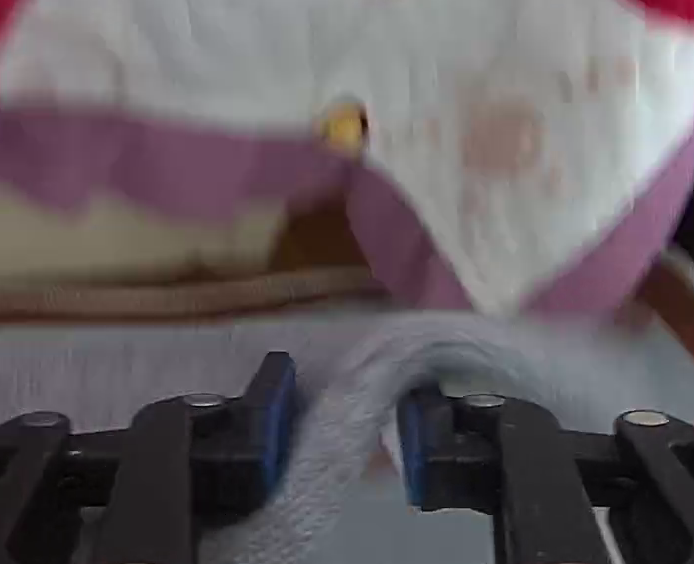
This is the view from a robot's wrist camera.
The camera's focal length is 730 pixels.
### Checking: how far is the purple frill located at [253, 170] from my camera right now? Report lengths in centimetres. If something is missing from the image, reply 'null'.
31.4 centimetres

### From the camera's point of view, is the surface at [269, 206] more than 22 centimetres away? Return a boolean.
true

